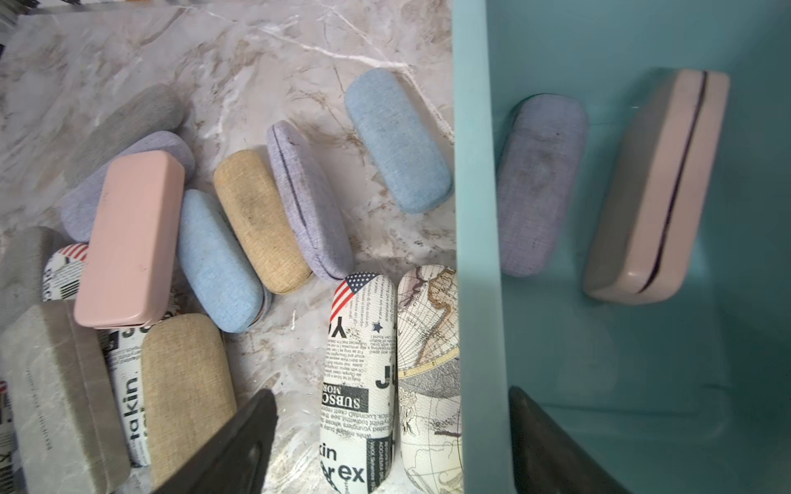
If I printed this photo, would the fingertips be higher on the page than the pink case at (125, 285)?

no

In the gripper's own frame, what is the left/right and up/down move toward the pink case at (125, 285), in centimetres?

left 23.8 centimetres, then down 5.2 centimetres

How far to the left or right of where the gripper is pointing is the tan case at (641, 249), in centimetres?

right 15.9 centimetres

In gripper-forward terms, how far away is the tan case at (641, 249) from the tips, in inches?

3.8 inches

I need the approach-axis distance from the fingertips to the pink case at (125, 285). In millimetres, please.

141 millimetres

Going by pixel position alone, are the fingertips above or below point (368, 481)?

above

